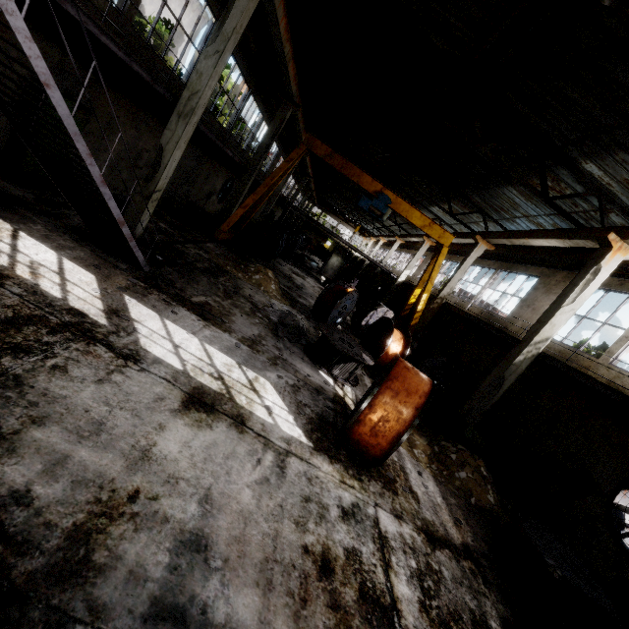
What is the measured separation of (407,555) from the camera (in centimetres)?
469

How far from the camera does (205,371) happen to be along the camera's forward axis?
5.69 metres

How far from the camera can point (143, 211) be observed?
917cm

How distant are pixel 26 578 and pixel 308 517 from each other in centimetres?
291

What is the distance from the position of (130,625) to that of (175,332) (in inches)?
181

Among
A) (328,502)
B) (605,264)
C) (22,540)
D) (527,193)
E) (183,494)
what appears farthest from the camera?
(527,193)

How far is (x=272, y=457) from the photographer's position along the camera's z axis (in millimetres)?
4816

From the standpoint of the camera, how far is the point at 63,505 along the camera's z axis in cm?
275

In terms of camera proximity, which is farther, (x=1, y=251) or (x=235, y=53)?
(x=235, y=53)

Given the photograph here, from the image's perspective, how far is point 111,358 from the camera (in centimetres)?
463

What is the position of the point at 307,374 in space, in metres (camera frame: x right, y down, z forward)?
(-0.19, 1.59, 8.27)

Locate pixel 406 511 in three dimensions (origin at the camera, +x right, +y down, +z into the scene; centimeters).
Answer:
(165, 353, 563)

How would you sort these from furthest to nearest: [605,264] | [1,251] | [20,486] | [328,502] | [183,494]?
[605,264], [1,251], [328,502], [183,494], [20,486]

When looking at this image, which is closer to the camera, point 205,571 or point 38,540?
point 38,540

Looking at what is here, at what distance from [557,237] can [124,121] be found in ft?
52.0

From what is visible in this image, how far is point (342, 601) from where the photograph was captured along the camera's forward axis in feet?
11.4

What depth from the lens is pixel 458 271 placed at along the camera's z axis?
56.6ft

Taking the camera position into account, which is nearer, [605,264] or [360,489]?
[360,489]

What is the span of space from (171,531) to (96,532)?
65 cm

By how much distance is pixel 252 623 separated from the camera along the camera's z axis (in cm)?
282

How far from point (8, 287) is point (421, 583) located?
730cm

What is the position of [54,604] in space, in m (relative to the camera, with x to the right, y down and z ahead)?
(-1.84, 2.05, 2.22)

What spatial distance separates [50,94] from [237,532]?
515 centimetres
